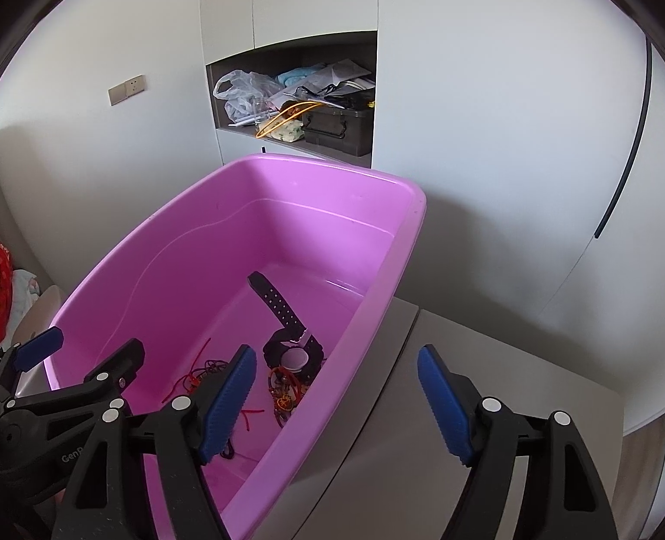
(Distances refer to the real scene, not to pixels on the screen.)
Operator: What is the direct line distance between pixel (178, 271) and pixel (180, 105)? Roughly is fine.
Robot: 117 cm.
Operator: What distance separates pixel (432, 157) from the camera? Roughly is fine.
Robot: 47 cm.
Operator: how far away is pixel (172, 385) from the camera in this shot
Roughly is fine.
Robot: 28 cm.
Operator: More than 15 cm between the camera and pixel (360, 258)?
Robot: Yes.
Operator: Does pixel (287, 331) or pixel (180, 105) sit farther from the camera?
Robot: Pixel (180, 105).
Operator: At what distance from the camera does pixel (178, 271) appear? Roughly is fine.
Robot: 28 cm.
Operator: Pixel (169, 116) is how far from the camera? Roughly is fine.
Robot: 94 cm.
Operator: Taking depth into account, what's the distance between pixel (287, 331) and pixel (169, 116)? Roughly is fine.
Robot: 128 cm.
